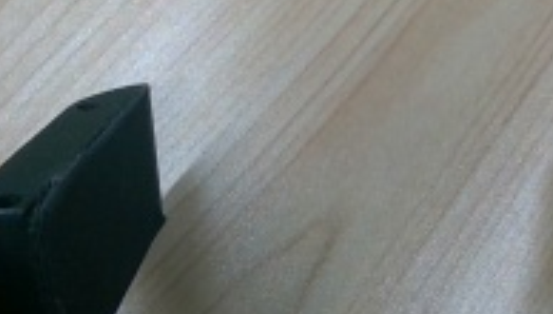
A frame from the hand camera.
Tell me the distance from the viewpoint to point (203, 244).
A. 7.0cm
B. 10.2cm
B.
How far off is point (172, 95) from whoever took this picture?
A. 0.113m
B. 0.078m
A.
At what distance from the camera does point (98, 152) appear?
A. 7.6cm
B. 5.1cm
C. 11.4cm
A.
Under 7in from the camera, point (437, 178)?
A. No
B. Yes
B.
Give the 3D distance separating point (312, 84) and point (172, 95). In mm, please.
25mm.
